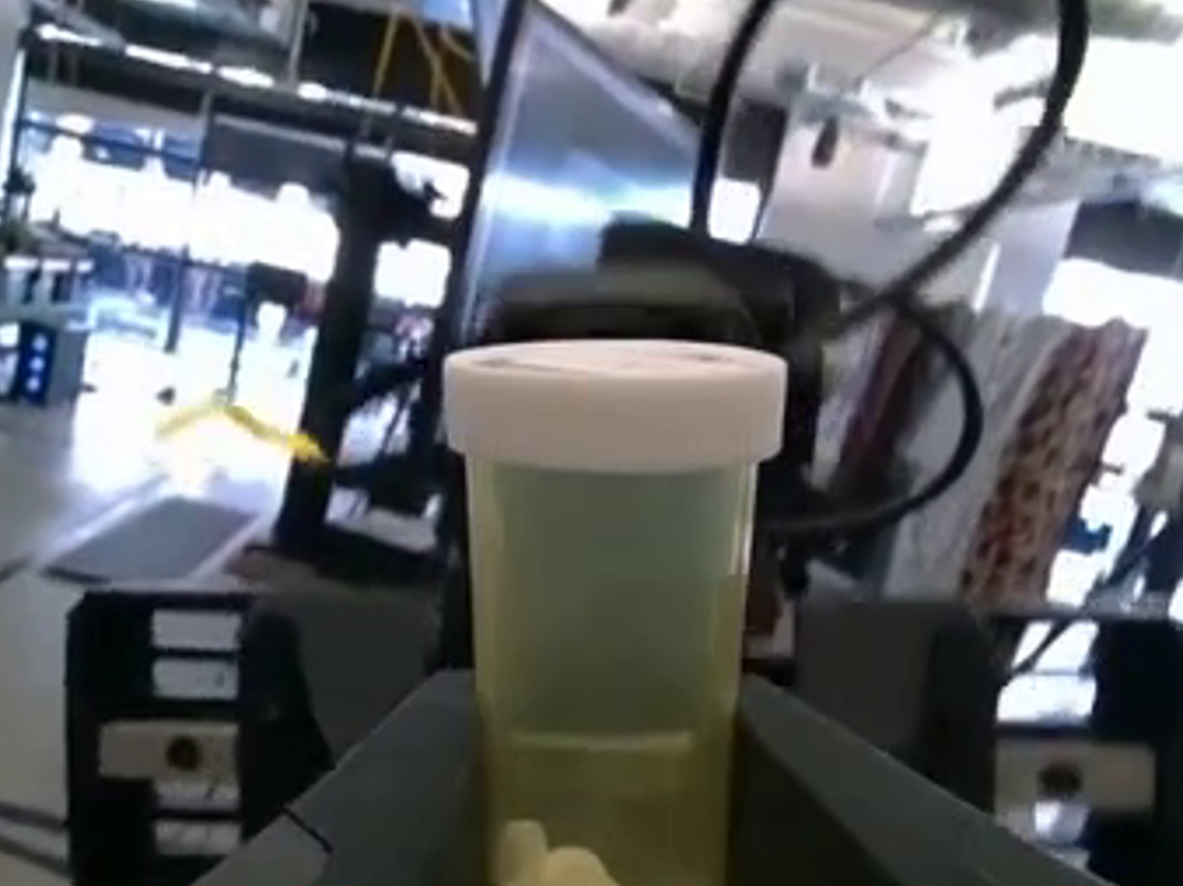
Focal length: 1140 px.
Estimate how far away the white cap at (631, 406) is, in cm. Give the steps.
True span: about 2.5 cm
Edges: (446, 406), (782, 406)
Span in pixels = 782 - 446 = 336 px
Depth = focal length * true span / span in pixels = 1140 * 2.5 / 336 = 8.5 cm
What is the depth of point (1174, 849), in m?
0.18
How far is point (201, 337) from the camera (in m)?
5.36
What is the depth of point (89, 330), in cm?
541.3
